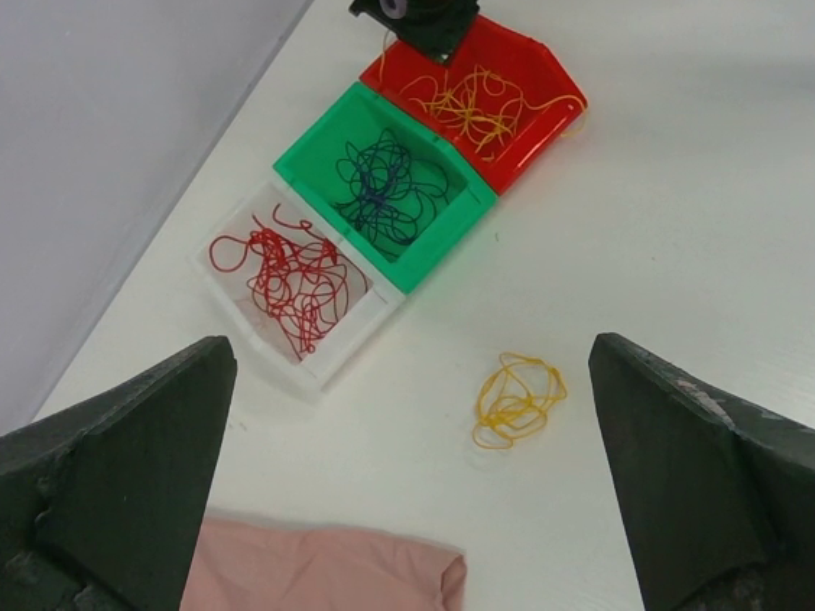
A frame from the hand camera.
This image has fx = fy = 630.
Operator: What's the remaining forward stroke to the pink cloth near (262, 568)? Give it in mm. Tell me briefly.
Robot: 50 millimeters in the pointing direction.
Operator: Looking down from my wrist, is the pink cloth off to my left?
Robot: Yes
